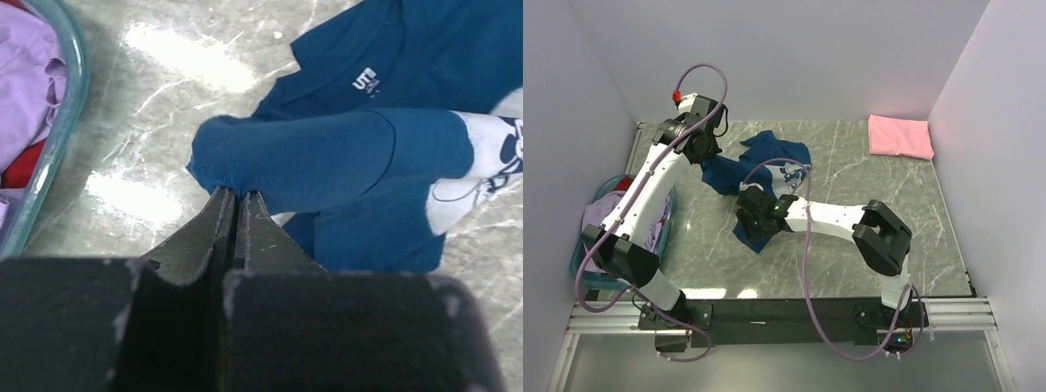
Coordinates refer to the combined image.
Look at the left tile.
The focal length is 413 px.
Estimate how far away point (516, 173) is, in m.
0.382
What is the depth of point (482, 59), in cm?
38.3
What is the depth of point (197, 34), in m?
0.396
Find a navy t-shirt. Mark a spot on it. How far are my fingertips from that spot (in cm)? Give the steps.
Where the fingertips would meet: pixel (241, 191), depth ≈ 14.9 cm
Navy t-shirt: pixel (428, 66), depth ≈ 39.6 cm
Ahead = object depth − fingertip depth = 39.6 − 14.9 = 24.7 cm
Right of the fingertips ≈ 17.0 cm
Down from the fingertips ≈ -9.1 cm
Distance = √(ahead² + right² + down²) = √(24.7² + 17.0² + (-9.1)²) = 31.3 cm
